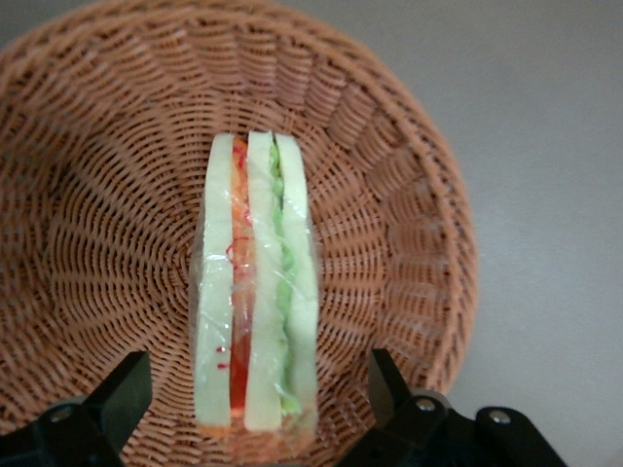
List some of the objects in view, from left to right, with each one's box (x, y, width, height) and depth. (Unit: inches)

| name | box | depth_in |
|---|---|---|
| brown wicker basket | [0, 0, 477, 466] | 8.4 |
| wrapped sandwich | [190, 132, 128, 317] | 6.3 |

